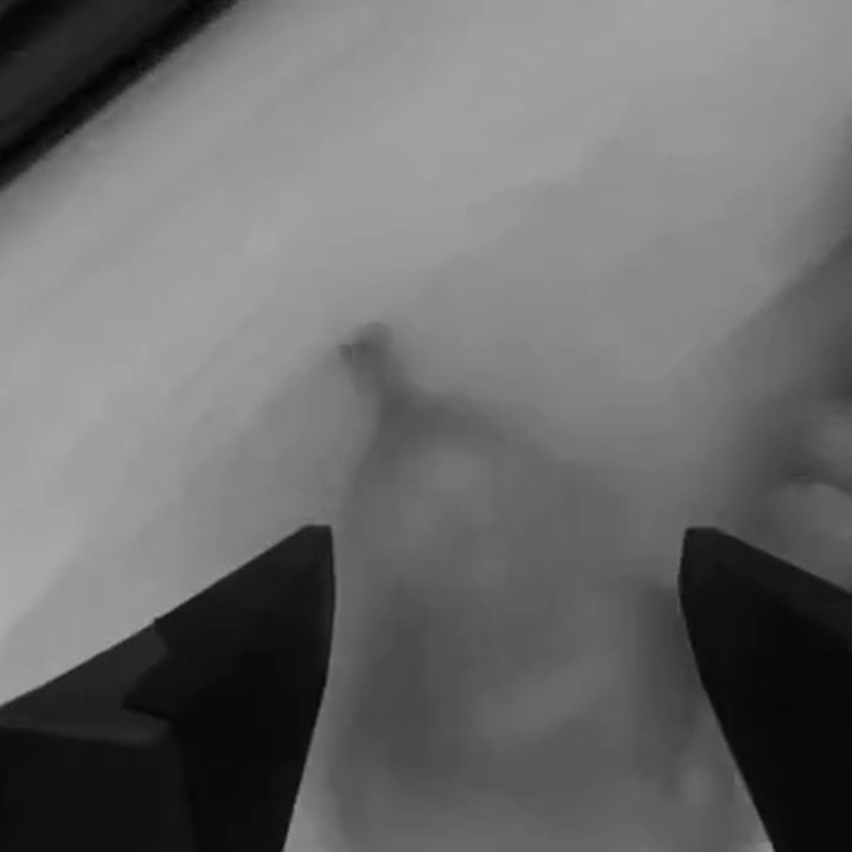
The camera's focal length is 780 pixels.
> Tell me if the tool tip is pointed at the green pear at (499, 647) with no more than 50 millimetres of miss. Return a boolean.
true
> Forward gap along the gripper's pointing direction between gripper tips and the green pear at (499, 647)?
The green pear at (499, 647) is 10 millimetres ahead.
